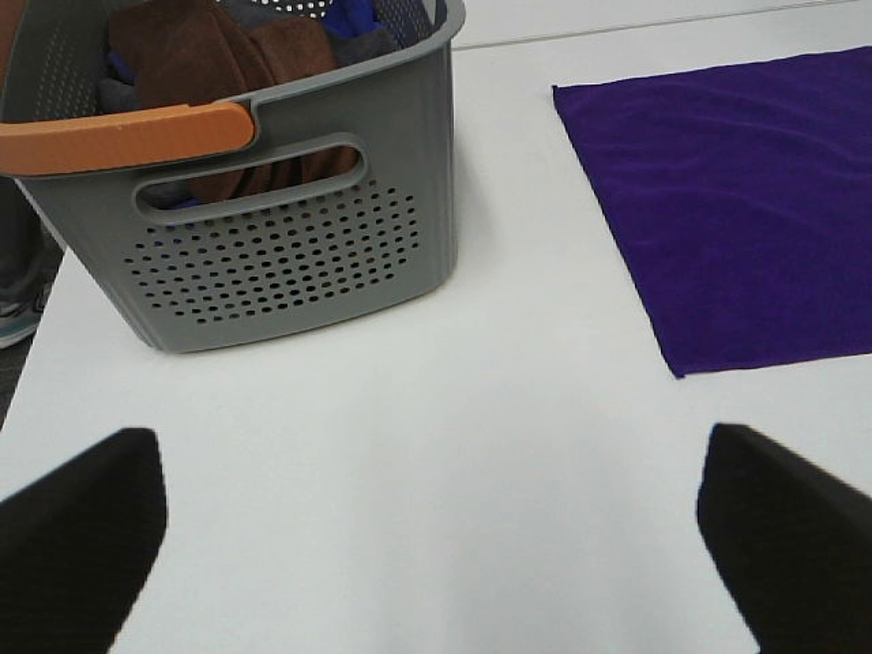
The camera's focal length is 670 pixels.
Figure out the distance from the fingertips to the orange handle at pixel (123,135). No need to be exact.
0.26 m.

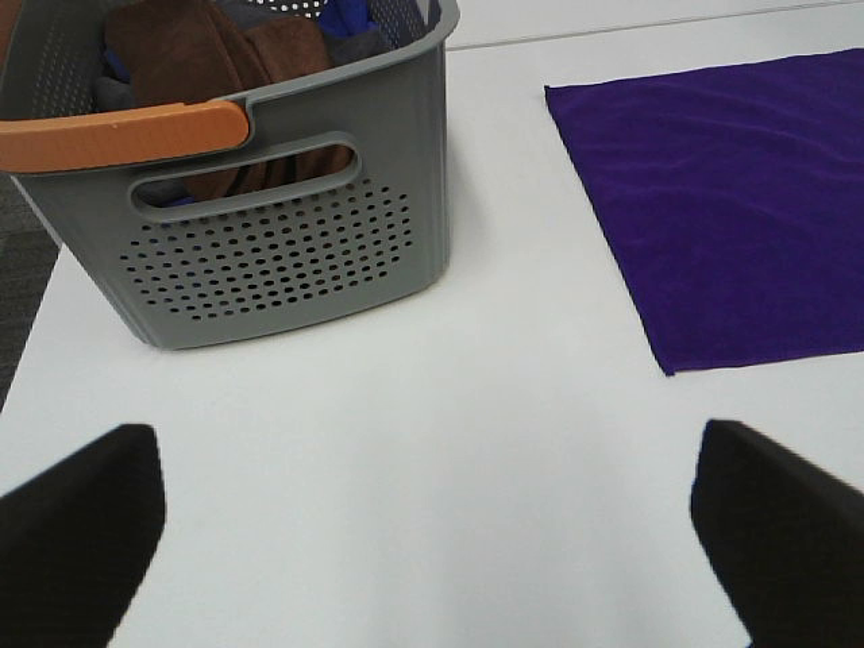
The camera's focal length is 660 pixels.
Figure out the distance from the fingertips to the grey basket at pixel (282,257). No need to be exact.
0.30 m.

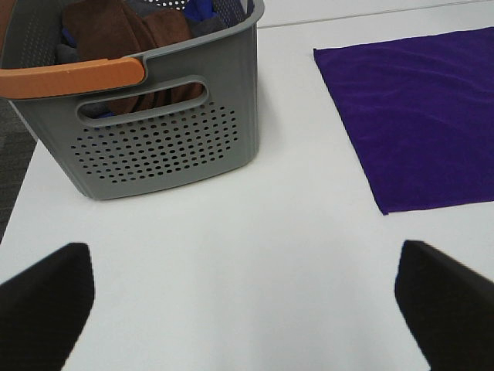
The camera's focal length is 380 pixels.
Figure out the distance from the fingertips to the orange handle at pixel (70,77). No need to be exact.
0.26 m.

